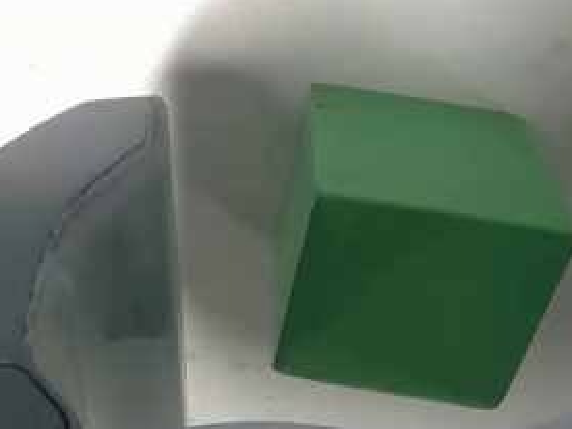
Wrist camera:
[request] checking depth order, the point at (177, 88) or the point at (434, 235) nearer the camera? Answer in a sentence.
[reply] The closer one is the point at (434, 235).
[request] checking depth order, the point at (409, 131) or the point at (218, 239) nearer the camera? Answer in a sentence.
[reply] The closer one is the point at (409, 131).
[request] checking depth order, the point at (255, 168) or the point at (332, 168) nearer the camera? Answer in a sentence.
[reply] The closer one is the point at (332, 168).
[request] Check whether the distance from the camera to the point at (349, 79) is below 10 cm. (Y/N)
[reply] N.
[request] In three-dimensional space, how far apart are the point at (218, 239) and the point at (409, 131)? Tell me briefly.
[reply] Approximately 5.3 cm.
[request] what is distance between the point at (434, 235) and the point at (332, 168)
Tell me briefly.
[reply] Around 1.8 cm.
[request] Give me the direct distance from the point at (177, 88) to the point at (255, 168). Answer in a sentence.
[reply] The distance is about 2.3 cm.
